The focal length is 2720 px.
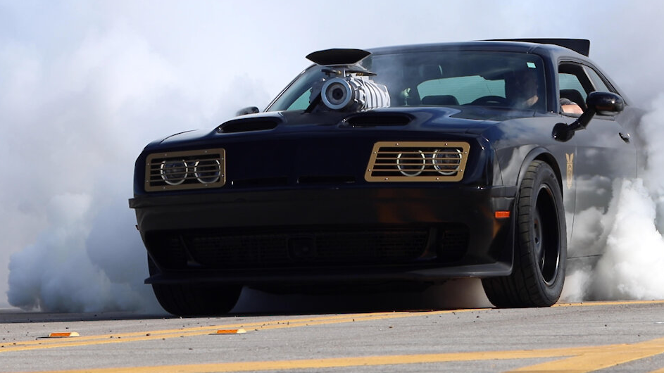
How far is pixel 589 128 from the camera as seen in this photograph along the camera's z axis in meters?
16.5

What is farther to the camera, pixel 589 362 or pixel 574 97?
pixel 574 97

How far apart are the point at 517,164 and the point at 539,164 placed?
529 millimetres

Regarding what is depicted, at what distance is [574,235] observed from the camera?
16.0 meters

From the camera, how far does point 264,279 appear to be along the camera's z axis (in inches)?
545

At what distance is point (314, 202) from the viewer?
13555mm

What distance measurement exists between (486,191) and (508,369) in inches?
230

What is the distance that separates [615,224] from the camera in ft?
56.5

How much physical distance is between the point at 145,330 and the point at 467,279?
400 cm

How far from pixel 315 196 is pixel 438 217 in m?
0.63

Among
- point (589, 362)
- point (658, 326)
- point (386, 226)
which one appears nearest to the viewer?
point (589, 362)

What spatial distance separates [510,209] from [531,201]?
246mm

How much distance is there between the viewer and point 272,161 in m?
13.8

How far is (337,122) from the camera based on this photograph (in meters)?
14.1

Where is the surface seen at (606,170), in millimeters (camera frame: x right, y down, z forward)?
(1713, -99, 16951)

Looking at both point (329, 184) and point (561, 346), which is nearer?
point (561, 346)

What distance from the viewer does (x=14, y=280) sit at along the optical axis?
21.1 m

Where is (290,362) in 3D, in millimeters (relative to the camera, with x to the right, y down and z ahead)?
(-127, 538, 8320)

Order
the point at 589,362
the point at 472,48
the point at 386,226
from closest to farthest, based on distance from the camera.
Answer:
the point at 589,362 → the point at 386,226 → the point at 472,48

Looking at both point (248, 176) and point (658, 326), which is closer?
point (658, 326)

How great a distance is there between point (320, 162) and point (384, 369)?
19.6ft

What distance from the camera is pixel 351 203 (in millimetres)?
13453

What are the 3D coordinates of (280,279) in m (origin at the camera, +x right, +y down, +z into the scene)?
(-0.26, 0.47, 13.79)
